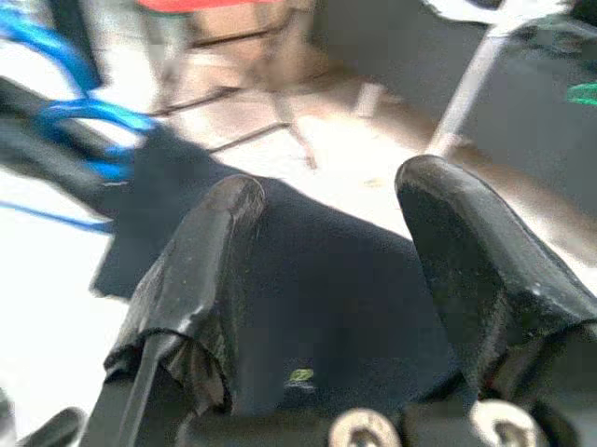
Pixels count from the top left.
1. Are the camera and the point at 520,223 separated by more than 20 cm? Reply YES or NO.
NO
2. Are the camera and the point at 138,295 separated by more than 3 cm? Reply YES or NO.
YES
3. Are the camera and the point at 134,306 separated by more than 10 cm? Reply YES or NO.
NO
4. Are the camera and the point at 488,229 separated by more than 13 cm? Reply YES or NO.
NO
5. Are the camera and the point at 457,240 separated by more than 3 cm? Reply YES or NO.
YES
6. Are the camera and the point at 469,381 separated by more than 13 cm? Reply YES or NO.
NO
